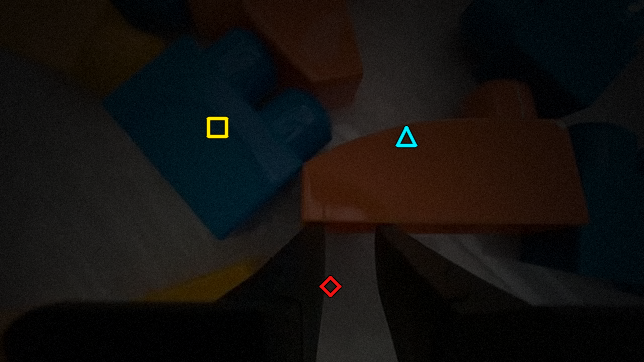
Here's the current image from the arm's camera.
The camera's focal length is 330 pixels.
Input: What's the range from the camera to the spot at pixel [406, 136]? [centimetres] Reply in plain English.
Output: The camera is separated from the spot at pixel [406, 136] by 10.9 cm.
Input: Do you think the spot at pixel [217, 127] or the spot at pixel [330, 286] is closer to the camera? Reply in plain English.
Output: Of the two, the spot at pixel [217, 127] and the spot at pixel [330, 286], the one nearest the camera is the spot at pixel [217, 127].
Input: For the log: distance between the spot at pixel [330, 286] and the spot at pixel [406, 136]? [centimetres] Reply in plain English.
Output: Taking depth into account, the spot at pixel [330, 286] and the spot at pixel [406, 136] are 7.1 cm apart.
